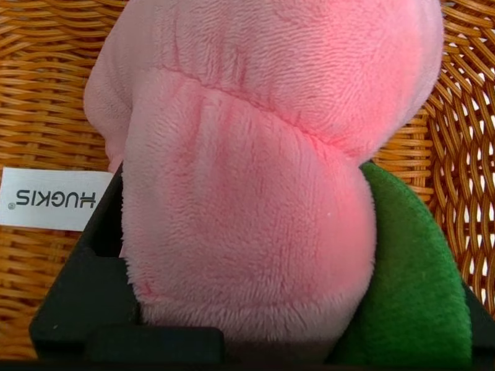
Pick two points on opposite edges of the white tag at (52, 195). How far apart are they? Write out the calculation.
True span ~ 2.8 cm
Opposite edges: (50, 229), (54, 170)
Apparent span = sqrt((54 - 50)**2 + (229 - 170)**2) = 59 px
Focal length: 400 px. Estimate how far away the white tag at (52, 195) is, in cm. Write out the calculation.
Depth = focal length * true span / apparent span = 400 * 2.8 / 59 = 19.0 cm
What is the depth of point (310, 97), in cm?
6.6
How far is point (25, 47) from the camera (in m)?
0.207
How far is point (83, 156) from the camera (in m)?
0.197
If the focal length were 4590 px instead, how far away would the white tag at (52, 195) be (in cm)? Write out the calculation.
Depth = focal length * true span / apparent span = 4590 * 2.8 / 59 = 217.8 cm
